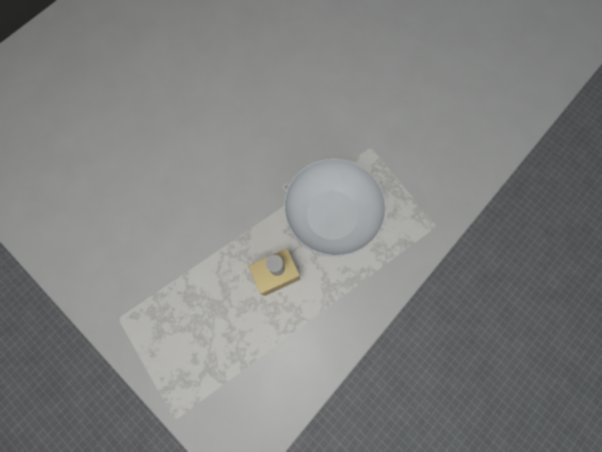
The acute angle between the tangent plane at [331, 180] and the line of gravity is 53°.
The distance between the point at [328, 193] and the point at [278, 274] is 0.220m.
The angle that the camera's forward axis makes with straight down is 14°.
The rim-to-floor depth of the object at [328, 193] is 0.062m.
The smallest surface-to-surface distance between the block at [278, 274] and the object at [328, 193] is 0.025m.
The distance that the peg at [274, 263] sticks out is 0.062m.
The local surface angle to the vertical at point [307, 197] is 58°.
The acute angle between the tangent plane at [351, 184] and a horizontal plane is 40°.
